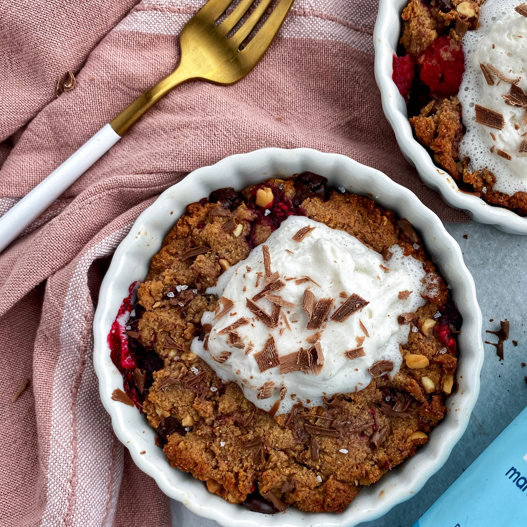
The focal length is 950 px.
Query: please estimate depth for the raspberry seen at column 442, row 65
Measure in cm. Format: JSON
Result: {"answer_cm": 28.1}
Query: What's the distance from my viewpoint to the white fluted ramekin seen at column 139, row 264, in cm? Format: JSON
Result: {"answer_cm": 28.2}
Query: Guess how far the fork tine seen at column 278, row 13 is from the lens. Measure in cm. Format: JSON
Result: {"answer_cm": 29.5}
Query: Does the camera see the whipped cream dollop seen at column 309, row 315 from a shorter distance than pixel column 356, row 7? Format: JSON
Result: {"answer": true}
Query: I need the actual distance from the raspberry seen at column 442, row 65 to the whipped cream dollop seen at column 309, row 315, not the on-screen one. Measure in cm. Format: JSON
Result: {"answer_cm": 8.6}
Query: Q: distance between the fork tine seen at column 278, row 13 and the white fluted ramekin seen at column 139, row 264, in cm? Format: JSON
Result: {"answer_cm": 8.9}
